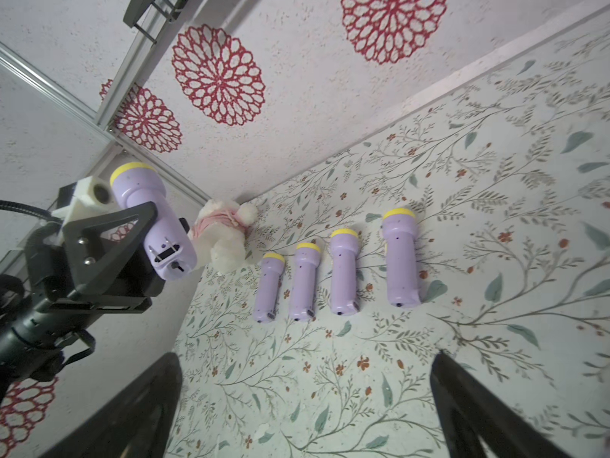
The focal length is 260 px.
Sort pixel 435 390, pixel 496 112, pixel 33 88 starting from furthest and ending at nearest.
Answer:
pixel 33 88 → pixel 496 112 → pixel 435 390

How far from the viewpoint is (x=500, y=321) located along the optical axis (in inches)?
10.08

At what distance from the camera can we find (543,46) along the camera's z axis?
15.06 inches

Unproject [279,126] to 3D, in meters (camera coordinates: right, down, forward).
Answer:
(-0.064, -0.240, 0.637)

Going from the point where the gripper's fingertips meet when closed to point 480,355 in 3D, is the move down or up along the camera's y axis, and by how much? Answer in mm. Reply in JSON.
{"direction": "down", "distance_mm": 67}

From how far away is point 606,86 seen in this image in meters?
0.30

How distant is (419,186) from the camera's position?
408 mm

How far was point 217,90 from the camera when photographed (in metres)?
0.59

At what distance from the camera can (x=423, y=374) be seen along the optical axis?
278 millimetres

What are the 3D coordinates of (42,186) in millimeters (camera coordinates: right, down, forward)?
(-620, -94, 605)

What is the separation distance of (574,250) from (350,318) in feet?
0.83

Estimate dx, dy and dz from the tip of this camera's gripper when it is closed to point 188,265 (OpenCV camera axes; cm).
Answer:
(-10.6, -1.8, 13.5)

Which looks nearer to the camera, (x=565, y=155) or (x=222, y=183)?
(x=565, y=155)

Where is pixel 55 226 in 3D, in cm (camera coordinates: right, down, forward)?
(-22.9, -0.3, 23.5)

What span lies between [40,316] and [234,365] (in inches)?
13.05

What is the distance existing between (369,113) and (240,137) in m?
0.34

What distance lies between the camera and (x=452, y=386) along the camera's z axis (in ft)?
0.27

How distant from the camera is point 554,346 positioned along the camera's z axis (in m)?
0.22

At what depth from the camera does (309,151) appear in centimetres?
68.0

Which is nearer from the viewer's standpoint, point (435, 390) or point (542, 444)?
point (542, 444)

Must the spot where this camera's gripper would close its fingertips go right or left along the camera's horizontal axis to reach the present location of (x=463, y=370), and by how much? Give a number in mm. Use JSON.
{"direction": "right", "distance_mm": 50}

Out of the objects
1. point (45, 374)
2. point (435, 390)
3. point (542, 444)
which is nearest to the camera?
point (542, 444)

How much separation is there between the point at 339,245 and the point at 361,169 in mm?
200

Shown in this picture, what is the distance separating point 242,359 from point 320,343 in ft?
0.60

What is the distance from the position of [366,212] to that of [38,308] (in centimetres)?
41.8

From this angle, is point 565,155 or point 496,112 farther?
point 496,112

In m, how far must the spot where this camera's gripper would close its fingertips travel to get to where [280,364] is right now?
0.35
